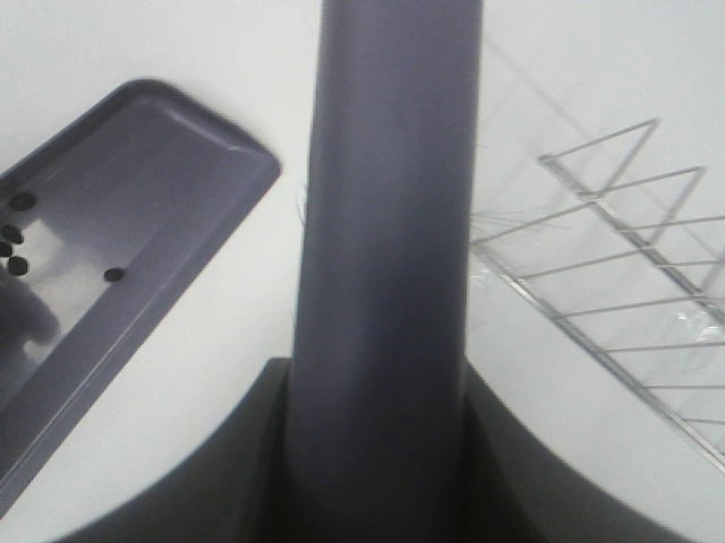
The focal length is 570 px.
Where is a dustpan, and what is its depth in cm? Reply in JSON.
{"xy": [126, 226], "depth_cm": 30.2}
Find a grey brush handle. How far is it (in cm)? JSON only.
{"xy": [385, 250], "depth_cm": 9.0}
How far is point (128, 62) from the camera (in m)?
0.32
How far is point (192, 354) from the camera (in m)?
0.30
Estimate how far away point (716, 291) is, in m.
0.40
